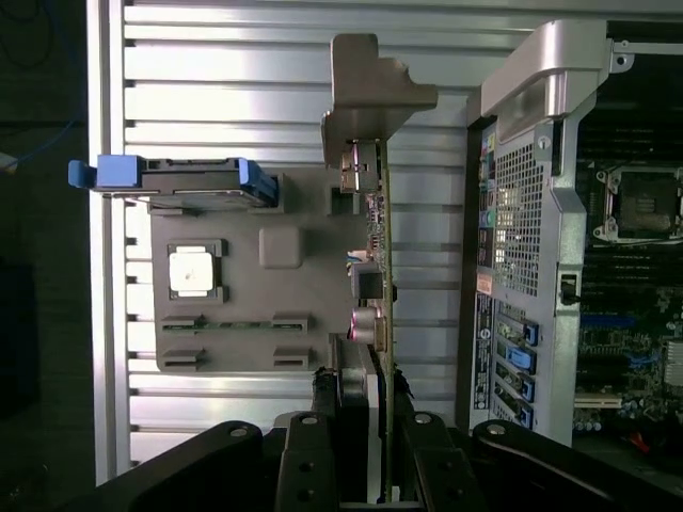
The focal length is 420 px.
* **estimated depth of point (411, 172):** 42.9cm
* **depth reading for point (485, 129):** 40.1cm
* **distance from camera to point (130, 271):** 43.5cm
